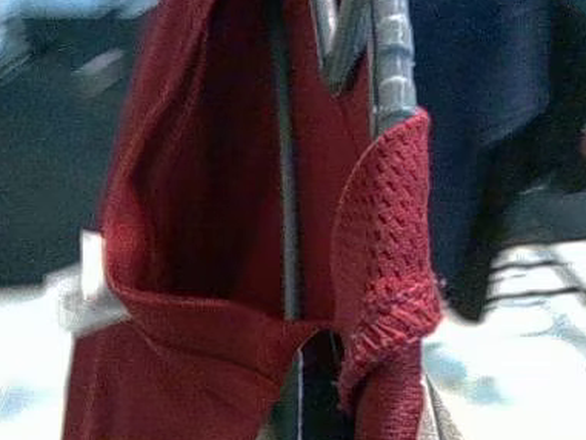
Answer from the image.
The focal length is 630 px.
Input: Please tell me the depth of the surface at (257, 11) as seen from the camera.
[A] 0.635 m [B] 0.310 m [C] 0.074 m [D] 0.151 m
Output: D
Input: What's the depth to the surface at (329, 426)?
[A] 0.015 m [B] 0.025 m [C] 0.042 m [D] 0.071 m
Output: D
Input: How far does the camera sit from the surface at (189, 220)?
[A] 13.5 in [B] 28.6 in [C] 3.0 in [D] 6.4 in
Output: D
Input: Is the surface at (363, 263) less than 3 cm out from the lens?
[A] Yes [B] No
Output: B
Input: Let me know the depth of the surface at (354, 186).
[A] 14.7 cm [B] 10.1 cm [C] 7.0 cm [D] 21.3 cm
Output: C
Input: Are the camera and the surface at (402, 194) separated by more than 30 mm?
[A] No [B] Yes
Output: B
